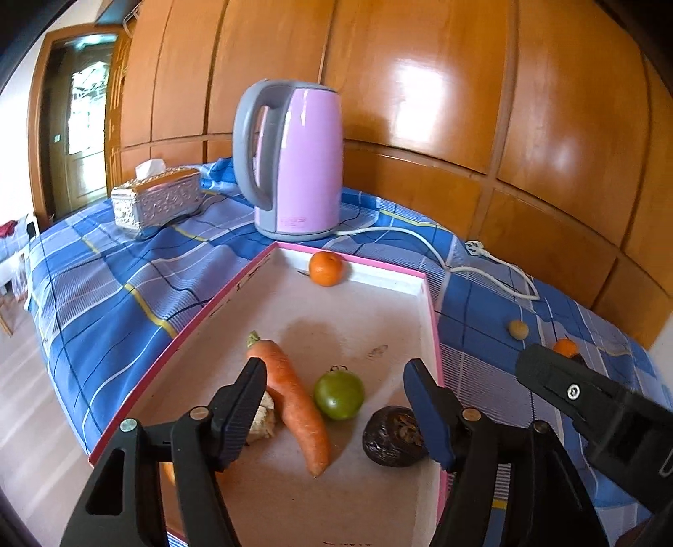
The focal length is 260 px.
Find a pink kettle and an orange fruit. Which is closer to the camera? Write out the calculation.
Pink kettle: pixel (293, 189), depth ≈ 33.9 cm
Orange fruit: pixel (326, 266), depth ≈ 27.7 cm
Comparison: 27.7 < 33.9
Closer to the camera: orange fruit
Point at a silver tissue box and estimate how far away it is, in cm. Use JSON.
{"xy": [143, 204], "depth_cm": 33.4}
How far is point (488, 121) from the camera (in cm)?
34.6
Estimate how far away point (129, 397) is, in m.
0.113
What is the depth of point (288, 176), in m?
0.328
